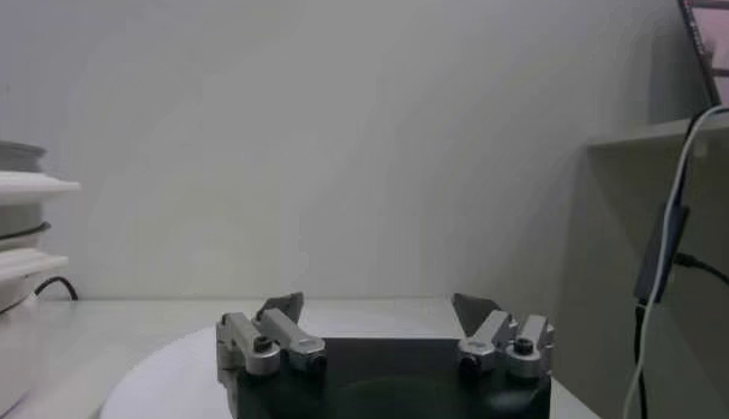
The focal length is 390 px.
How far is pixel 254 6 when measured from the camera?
0.614m

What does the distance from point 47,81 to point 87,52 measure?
7.5cm

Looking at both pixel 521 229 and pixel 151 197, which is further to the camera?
pixel 521 229

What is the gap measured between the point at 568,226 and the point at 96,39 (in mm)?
845

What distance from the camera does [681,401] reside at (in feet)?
2.480

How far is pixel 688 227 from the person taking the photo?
720 millimetres

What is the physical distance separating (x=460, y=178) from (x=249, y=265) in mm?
385

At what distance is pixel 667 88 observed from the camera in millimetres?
713

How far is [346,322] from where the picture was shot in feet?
1.827

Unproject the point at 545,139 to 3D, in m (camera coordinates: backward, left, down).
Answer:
(-0.690, -0.319, -0.122)

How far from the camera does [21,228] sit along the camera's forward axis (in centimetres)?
30.9

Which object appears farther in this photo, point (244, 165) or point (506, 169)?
point (506, 169)

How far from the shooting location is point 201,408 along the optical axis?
1.067ft

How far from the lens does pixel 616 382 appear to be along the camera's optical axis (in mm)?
744

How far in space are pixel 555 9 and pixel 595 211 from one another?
1.191 ft

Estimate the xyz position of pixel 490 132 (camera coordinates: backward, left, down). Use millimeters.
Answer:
(-677, -217, -132)

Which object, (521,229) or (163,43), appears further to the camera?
(521,229)

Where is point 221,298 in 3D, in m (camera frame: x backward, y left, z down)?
(-0.642, 0.234, 0.145)

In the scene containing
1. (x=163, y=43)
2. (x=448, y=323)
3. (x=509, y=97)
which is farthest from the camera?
(x=509, y=97)

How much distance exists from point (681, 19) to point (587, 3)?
0.611 feet

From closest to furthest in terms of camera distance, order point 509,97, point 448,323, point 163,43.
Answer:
point 448,323, point 163,43, point 509,97

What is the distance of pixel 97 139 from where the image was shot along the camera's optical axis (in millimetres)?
610

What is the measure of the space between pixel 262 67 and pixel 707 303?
919 mm
